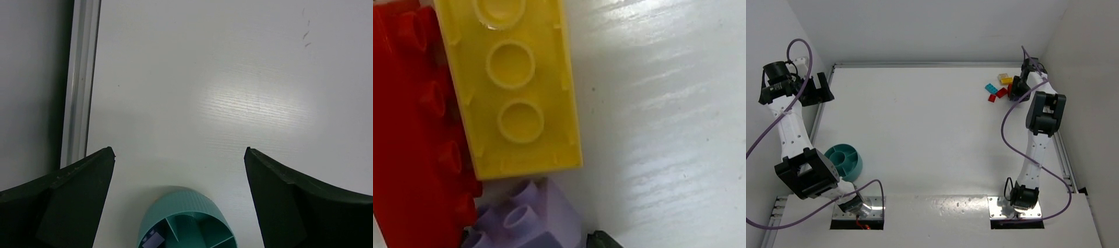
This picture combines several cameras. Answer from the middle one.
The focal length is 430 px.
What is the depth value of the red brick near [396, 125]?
About 102 millimetres
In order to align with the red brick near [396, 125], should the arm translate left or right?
Left
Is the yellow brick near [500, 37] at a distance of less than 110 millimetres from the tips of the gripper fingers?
Yes
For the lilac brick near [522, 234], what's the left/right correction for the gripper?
1 millimetre to the left
